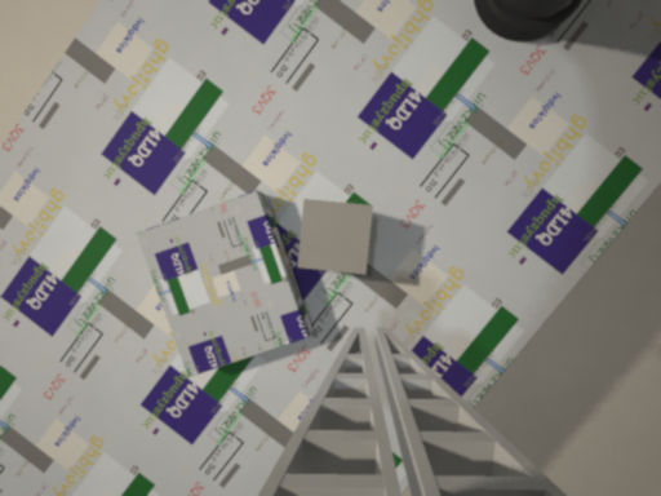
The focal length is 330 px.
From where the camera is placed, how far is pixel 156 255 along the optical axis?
0.933 ft

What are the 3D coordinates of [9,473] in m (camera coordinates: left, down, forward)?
(0.324, 0.227, 0.332)

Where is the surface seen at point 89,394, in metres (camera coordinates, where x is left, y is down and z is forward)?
(0.238, 0.145, 0.325)

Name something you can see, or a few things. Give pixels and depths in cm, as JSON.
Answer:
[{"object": "block", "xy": [335, 237], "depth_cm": 25.6}, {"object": "box", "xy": [225, 283], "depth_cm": 28.3}]

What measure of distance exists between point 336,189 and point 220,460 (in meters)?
0.288

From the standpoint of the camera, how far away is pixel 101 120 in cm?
31.3

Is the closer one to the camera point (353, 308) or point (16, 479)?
point (353, 308)

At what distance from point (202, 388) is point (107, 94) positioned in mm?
294

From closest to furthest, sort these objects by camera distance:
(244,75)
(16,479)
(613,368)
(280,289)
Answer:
(280,289), (244,75), (16,479), (613,368)

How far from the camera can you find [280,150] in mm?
308

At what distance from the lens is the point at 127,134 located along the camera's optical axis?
0.312m

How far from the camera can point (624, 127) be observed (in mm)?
296

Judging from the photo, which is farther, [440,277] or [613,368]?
[613,368]

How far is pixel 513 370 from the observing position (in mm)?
1054

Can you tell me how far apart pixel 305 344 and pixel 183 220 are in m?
0.158

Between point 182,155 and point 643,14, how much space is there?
1.424 ft

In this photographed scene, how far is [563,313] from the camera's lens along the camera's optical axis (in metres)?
1.040

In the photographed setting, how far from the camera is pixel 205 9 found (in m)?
0.305
